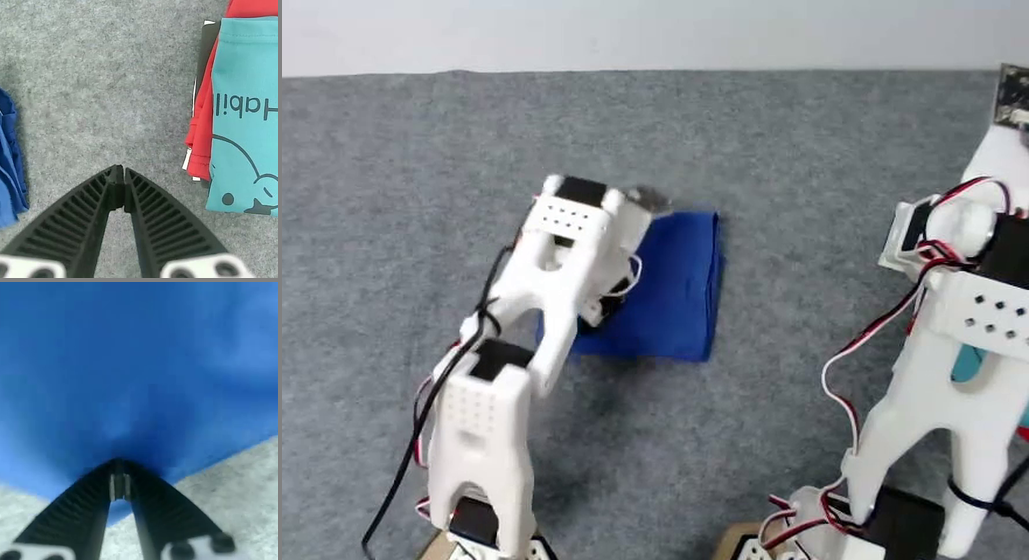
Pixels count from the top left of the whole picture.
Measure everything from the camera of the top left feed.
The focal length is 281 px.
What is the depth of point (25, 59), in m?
0.310
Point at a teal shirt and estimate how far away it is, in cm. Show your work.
Location: (273, 115)
Endpoints: (271, 17), (271, 214)
Size in pixels = 214 − 17 = 197 px
Physical size ≈ 16.0 cm
Depth = focal length × physical size / size in pixels = 281 × 16.0 / 197 = 22.8 cm
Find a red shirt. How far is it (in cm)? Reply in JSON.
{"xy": [261, 4], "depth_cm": 24.5}
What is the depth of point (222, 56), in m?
0.232
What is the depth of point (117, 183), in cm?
12.2
